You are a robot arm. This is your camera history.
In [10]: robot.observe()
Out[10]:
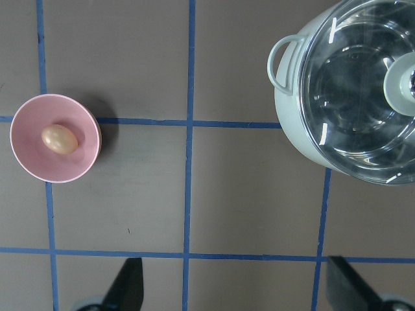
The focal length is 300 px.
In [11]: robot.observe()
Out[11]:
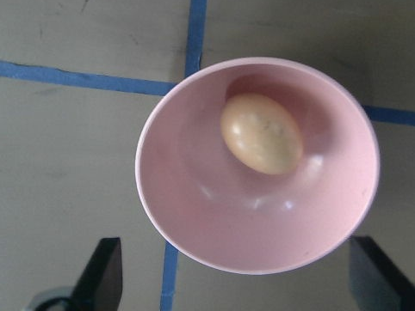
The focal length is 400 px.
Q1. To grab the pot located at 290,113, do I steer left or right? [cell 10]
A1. right

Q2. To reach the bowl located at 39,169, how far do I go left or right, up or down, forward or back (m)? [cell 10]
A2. 0.277 m left; 0.004 m up; 0.308 m forward

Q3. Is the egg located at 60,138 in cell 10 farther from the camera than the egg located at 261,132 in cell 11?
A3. yes

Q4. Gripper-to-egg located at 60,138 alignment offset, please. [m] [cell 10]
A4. 0.250 m left; 0.052 m up

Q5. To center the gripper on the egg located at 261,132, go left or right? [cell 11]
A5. right

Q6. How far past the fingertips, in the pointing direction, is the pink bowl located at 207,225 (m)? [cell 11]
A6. 0.097 m

